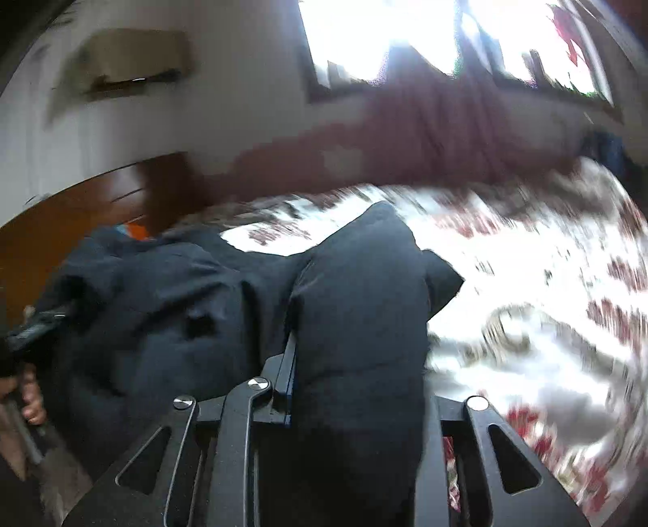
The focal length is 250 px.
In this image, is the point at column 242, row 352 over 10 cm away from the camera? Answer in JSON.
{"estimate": true}
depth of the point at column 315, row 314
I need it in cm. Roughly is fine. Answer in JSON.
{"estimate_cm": 10}
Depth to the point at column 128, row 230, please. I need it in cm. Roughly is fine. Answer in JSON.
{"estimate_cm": 87}
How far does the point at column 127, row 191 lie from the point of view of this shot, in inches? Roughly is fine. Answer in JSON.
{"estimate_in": 36}
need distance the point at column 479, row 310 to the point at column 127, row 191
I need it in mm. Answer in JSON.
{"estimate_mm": 1437}
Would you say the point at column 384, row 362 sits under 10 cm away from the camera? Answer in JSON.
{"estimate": true}
